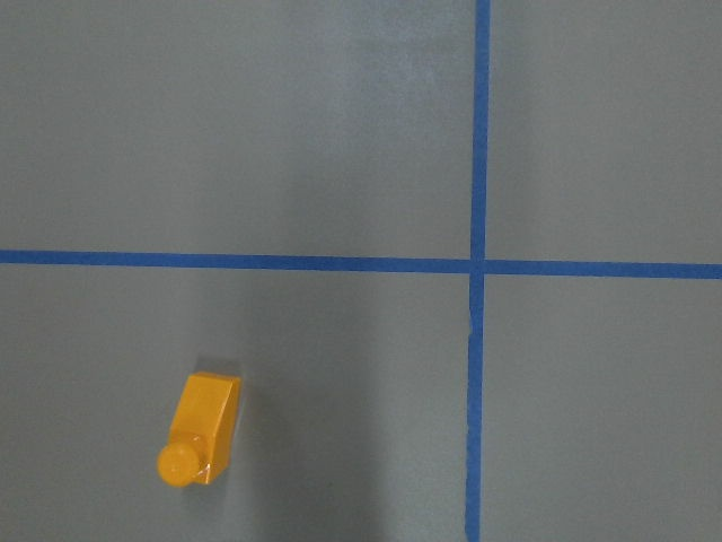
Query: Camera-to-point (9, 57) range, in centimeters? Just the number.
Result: 39.4
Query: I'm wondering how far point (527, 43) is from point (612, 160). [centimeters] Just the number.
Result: 10.0
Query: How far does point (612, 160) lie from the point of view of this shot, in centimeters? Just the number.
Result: 35.5
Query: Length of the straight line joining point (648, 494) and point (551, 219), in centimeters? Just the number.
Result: 19.3
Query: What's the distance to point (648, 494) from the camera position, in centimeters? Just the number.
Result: 34.5
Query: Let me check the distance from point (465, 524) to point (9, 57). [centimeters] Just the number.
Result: 47.7
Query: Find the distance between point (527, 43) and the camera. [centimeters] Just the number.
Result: 36.3
